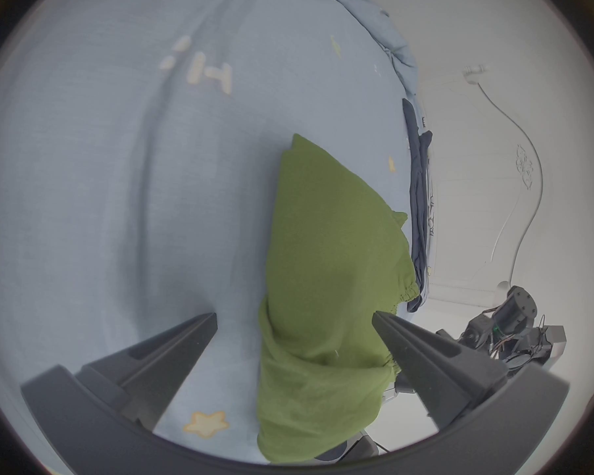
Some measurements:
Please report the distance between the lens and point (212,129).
Looks like 8.0 cm.
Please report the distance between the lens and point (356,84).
Looks like 19.5 cm.
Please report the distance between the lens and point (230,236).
Looks like 9.4 cm.
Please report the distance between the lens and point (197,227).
Looks like 8.1 cm.
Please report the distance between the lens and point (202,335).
Looks like 7.0 cm.
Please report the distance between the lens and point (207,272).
Looks like 8.6 cm.
